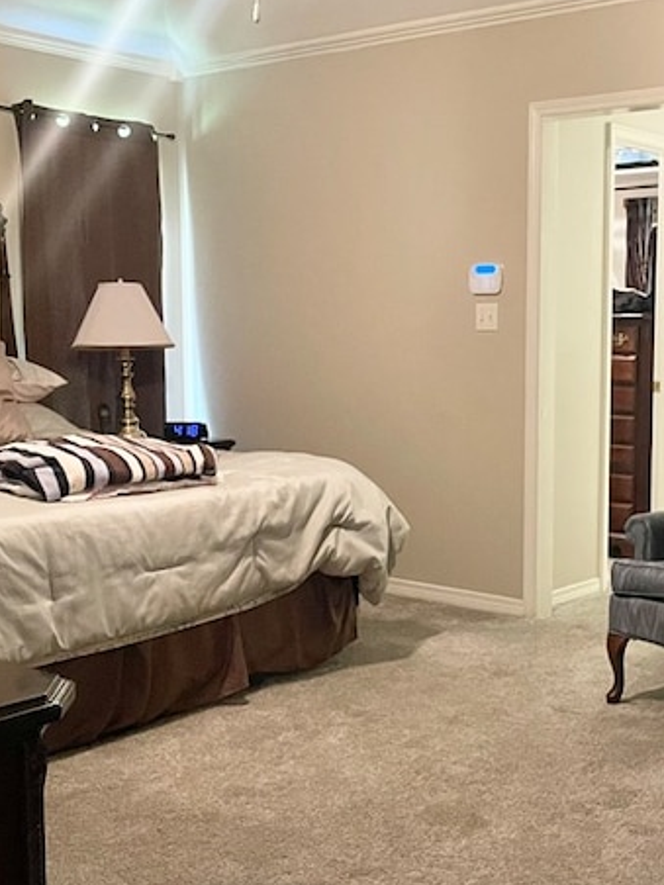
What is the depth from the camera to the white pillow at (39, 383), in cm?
514.8
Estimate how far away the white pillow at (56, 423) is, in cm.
488.7
